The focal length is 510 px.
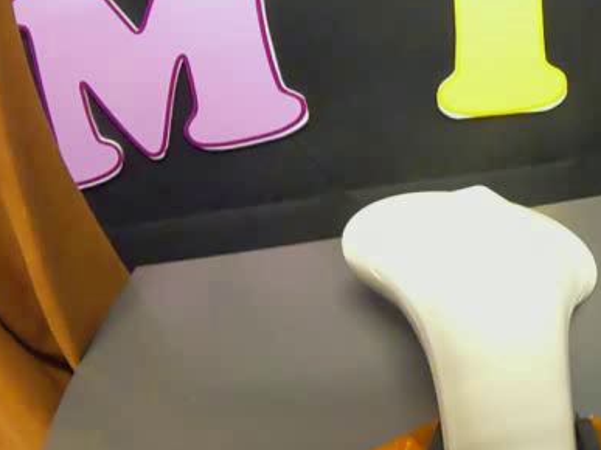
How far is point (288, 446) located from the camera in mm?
185

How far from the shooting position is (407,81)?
1.975 feet

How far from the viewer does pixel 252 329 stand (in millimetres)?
248

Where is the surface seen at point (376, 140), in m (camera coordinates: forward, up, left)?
(0.644, 0.124, -0.095)

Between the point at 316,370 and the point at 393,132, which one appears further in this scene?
the point at 393,132

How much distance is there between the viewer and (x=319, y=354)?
0.224 m

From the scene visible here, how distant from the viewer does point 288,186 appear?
68.0 cm

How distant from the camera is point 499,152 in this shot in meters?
0.648

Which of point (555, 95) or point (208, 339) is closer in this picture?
point (208, 339)

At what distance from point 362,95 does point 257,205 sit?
21.8 centimetres

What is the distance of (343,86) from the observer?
0.609 metres

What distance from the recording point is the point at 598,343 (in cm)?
18.2

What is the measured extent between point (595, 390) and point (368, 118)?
52.0cm

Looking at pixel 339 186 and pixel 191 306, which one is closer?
pixel 191 306

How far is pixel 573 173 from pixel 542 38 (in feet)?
0.790

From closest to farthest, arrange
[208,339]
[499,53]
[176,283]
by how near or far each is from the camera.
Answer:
[208,339], [176,283], [499,53]

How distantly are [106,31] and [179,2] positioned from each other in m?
0.108

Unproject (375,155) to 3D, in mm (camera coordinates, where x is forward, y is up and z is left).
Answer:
(655, 103, -95)

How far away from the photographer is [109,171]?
2.214 ft

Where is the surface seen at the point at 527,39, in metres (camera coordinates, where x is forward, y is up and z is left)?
(0.561, 0.276, -0.269)

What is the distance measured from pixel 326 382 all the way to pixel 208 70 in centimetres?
50.4

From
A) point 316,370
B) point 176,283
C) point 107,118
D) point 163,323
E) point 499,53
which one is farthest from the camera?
point 107,118

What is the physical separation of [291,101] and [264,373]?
1.543 ft
